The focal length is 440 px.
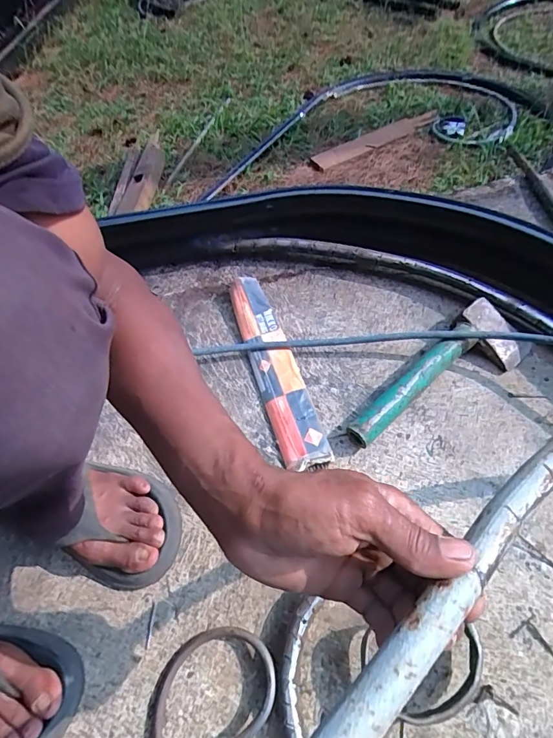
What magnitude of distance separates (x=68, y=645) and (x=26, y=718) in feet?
0.204

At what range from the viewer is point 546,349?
0.579 meters

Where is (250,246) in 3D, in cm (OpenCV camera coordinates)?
(-4.0, -19.0, 68.8)

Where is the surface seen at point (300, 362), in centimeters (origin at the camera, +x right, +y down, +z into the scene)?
(3.3, -0.9, 60.4)

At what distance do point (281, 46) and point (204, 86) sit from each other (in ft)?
1.889

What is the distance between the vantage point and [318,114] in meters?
1.870

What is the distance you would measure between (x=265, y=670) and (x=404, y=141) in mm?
1820

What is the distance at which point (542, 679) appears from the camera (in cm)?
40.0

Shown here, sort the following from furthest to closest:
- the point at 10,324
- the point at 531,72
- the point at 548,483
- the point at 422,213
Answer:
1. the point at 531,72
2. the point at 422,213
3. the point at 548,483
4. the point at 10,324

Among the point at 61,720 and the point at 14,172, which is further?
the point at 61,720

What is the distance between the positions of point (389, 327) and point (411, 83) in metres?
1.869

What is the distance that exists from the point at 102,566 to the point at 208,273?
1.464ft

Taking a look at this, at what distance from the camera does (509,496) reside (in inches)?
9.52

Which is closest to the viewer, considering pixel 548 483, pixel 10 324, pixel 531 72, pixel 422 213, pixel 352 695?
pixel 10 324

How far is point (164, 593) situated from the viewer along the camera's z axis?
0.464 metres

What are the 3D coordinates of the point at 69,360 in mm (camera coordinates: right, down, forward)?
(-75, -3, 161)

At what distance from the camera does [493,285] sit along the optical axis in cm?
61.4

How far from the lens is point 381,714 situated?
178mm

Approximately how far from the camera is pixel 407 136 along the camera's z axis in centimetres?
170.6

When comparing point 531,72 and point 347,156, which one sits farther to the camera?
point 531,72

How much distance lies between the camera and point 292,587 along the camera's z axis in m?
0.244

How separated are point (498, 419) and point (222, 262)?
46.4cm

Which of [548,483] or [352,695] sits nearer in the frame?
[352,695]
